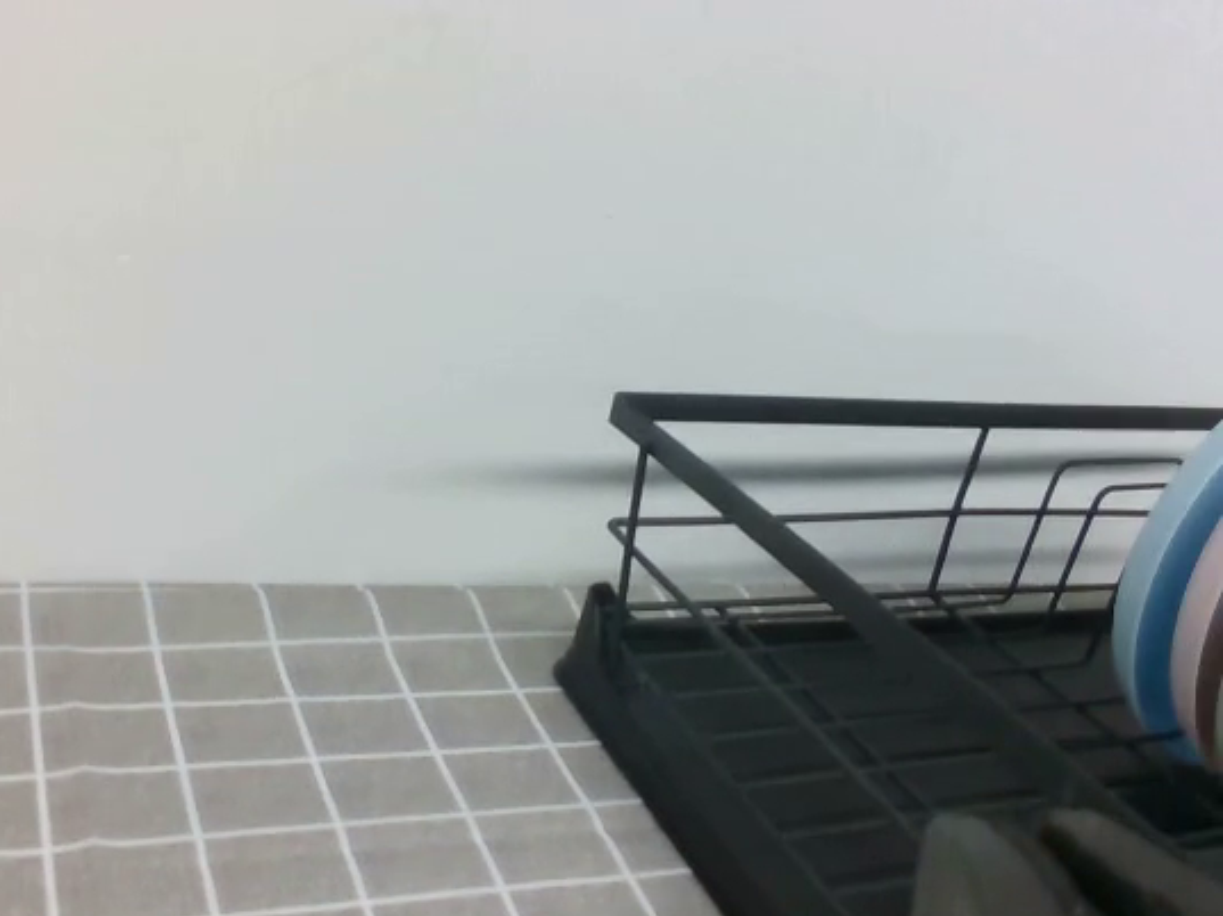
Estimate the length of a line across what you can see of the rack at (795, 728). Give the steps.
Real size ≈ 22.8 cm
Edges: (604, 743), (1178, 743)
Apparent size = 1178 − 604 = 574 px
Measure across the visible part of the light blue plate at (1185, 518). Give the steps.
Real size ≈ 10.2 cm
Edges: (1137, 714), (1189, 457)
Apparent size = √((1189 − 1137)² + (714 − 457)²) = 262 px
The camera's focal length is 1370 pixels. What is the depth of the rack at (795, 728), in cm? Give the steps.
Distance from the camera = focal length × real size / apparent size = 1370 × 22.8 / 574 = 54.4 cm
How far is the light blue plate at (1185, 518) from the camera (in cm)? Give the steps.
Distance from the camera = focal length × real size / apparent size = 1370 × 10.2 / 262 = 53.3 cm
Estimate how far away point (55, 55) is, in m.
0.478
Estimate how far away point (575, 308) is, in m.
0.582
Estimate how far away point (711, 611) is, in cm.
65.2
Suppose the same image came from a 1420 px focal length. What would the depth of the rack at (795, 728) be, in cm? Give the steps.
Distance from the camera = focal length × real size / apparent size = 1420 × 22.8 / 574 = 56.4 cm
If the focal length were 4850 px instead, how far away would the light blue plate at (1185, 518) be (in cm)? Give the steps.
Distance from the camera = focal length × real size / apparent size = 4850 × 10.2 / 262 = 188.8 cm
